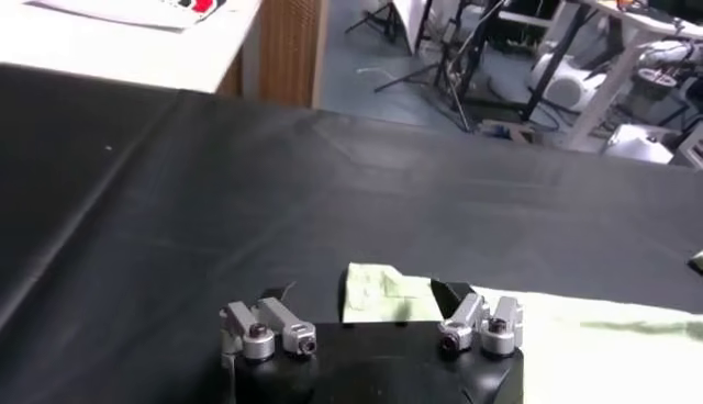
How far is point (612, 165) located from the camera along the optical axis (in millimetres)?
435

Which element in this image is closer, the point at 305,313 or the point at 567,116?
the point at 305,313

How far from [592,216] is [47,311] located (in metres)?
0.439

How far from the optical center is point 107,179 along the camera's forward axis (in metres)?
0.276

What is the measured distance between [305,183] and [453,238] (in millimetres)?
132

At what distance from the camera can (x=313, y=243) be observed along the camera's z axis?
26.8 centimetres

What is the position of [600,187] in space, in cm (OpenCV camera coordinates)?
(27.4, -1.7, 39.5)

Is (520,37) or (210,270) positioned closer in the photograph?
(210,270)

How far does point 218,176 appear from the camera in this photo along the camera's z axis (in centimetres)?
30.1

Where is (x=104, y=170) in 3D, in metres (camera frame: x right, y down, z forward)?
(-0.195, -0.025, 0.282)

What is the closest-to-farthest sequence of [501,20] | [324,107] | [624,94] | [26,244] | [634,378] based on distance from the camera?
[26,244]
[634,378]
[324,107]
[624,94]
[501,20]

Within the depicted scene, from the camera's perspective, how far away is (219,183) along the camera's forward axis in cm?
29.5

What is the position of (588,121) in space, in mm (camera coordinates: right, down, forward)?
(1055, -364, 1597)

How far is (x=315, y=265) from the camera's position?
0.835 ft

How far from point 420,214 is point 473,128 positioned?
6.443ft

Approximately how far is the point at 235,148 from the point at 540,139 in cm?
217.0

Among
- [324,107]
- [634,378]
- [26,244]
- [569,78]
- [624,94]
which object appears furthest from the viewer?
[624,94]

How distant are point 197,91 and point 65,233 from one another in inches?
8.23

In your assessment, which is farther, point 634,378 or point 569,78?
point 569,78

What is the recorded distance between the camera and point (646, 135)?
5.965 ft

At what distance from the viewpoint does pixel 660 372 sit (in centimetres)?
25.7

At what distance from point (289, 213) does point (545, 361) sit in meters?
0.214

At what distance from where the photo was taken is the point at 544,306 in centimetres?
27.2
